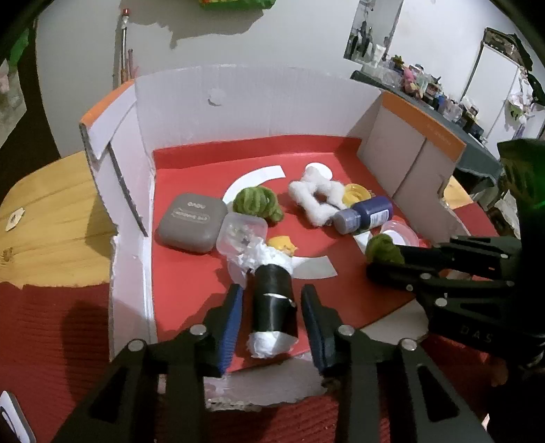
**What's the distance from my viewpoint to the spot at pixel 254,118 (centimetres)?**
Roughly 20.1 centimetres.

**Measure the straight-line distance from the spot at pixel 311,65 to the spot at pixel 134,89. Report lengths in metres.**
1.130 metres

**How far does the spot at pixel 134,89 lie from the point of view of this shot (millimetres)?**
Close to 130 millimetres.

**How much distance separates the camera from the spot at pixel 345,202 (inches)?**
Roughly 7.8 inches.

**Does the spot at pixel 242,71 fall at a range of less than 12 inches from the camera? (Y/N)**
Y

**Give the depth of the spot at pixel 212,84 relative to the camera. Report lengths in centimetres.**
Somewhere near 16.1 centimetres.

